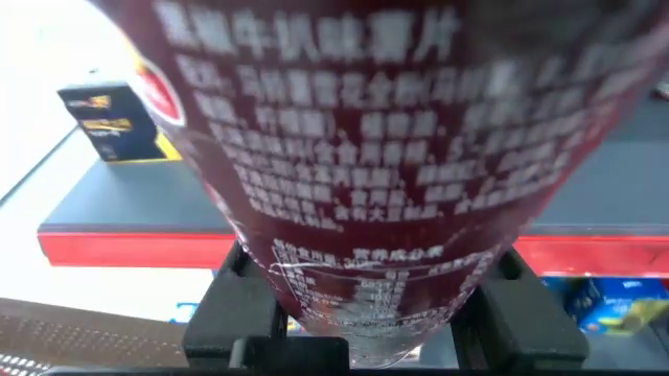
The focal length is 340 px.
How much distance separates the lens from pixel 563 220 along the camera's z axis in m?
0.32

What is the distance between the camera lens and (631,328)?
60.7cm

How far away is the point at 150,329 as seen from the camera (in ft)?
1.05

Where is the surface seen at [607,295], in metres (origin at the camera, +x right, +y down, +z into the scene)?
(0.432, 0.162, 0.551)

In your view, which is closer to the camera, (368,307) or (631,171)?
(368,307)

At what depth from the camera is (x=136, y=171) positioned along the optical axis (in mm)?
412

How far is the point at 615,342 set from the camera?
0.63 m

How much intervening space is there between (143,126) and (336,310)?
15.58 inches

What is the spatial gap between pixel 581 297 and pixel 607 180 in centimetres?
34.7

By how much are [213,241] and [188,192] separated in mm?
75

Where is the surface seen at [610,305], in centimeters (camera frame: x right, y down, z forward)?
(44.1, 18.0, 55.6)

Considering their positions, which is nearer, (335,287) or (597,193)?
(335,287)

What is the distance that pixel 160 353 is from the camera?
32.5cm

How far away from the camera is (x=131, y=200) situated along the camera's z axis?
1.233 feet

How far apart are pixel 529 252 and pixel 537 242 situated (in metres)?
0.01

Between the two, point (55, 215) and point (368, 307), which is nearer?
point (368, 307)

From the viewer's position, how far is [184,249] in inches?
13.59
